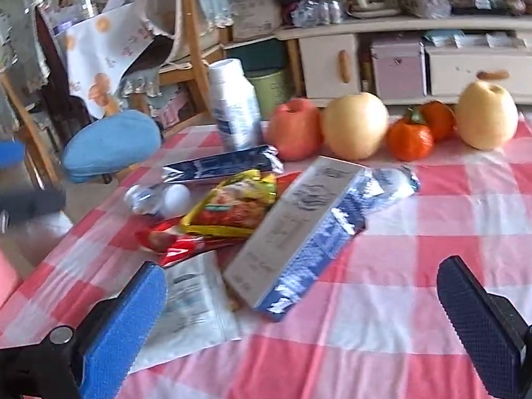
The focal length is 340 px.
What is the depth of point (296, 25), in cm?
131.6
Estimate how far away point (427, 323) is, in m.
0.20
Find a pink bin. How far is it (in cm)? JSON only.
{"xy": [399, 55], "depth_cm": 126.2}
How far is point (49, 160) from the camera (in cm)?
144.3
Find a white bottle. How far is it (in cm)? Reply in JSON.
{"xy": [234, 97], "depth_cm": 38.8}
